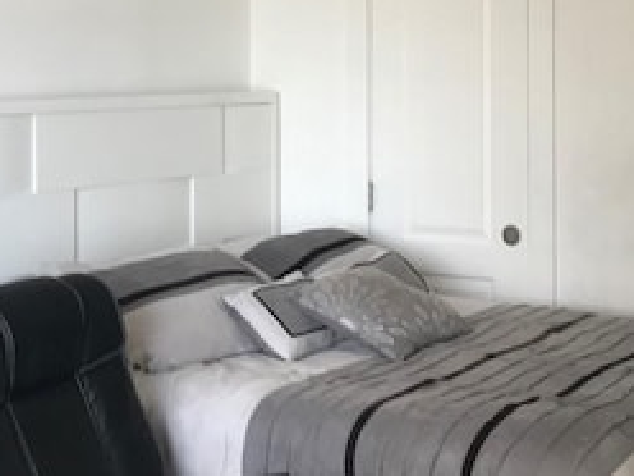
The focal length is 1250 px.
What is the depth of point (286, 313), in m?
3.650
